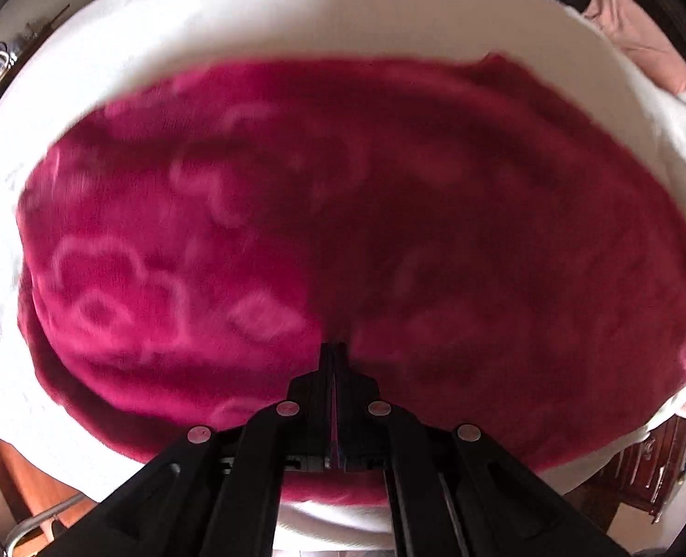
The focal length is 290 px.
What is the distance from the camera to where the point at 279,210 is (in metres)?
0.142

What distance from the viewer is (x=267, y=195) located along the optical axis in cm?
14.2

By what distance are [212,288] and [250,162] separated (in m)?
0.072

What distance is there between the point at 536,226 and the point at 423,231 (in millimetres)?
81

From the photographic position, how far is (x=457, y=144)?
14.9 cm

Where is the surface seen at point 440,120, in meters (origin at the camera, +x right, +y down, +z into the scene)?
(0.061, -0.098, 0.150)

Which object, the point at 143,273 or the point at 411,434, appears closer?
the point at 411,434

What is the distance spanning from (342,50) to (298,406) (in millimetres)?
258

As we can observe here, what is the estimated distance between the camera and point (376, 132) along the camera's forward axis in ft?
0.484

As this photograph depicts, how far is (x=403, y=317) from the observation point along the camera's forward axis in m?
0.142

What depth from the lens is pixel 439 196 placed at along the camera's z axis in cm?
14.6

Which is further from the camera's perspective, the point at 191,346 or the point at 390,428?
the point at 191,346

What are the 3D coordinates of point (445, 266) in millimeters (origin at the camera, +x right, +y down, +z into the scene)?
(54, -6, 145)

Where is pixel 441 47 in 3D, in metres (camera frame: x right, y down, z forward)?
(0.097, -0.224, 0.197)

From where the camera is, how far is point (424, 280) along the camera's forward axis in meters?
0.144

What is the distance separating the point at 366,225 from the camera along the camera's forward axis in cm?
14.3

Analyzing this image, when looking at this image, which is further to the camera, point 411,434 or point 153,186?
point 153,186

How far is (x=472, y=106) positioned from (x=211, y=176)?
0.171 meters

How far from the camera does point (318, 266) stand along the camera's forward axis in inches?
5.54

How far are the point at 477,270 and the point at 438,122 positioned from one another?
92 millimetres

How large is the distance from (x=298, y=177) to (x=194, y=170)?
63mm
